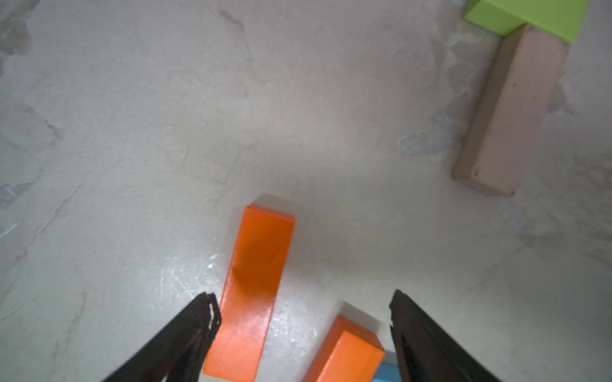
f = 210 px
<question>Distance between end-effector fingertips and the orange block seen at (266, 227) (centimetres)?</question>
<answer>About 4.3cm from the orange block seen at (266, 227).</answer>
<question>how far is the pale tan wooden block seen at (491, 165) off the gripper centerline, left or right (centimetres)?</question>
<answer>Maybe 10.7cm to the right.</answer>
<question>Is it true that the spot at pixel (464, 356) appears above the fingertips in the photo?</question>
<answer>No.</answer>
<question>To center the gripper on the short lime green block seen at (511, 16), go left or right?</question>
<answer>Looks like right.</answer>
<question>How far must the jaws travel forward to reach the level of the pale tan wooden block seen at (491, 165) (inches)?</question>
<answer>2.1in forward.</answer>
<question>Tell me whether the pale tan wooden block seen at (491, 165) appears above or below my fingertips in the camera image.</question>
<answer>In the camera image, the pale tan wooden block seen at (491, 165) is above the fingertips.</answer>
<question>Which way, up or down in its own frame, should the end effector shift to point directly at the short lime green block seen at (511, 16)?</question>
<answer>You'd move up.</answer>
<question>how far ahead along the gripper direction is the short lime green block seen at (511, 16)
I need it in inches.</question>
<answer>About 3.5in.</answer>
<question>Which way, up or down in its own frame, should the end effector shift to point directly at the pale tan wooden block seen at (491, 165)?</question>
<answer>You'd move up.</answer>
